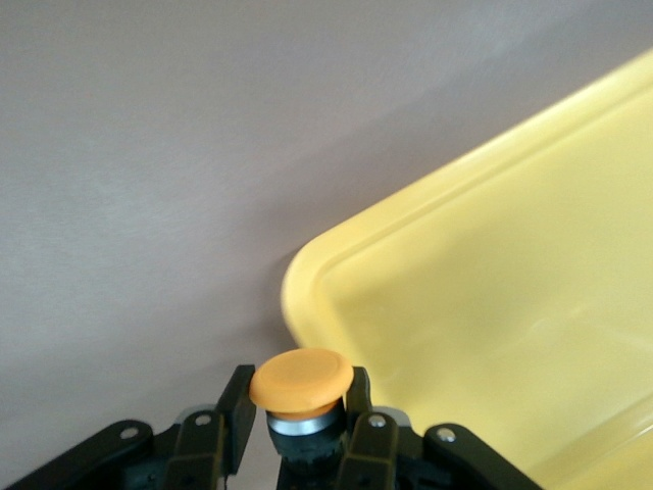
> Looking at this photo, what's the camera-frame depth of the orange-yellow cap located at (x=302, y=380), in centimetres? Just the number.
13.6
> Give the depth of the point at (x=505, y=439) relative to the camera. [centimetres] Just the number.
26.8
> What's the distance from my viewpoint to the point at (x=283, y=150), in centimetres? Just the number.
23.1
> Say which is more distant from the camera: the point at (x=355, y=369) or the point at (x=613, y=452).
point at (x=613, y=452)
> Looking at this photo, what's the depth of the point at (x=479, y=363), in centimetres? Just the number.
25.9
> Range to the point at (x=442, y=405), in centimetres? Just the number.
25.9
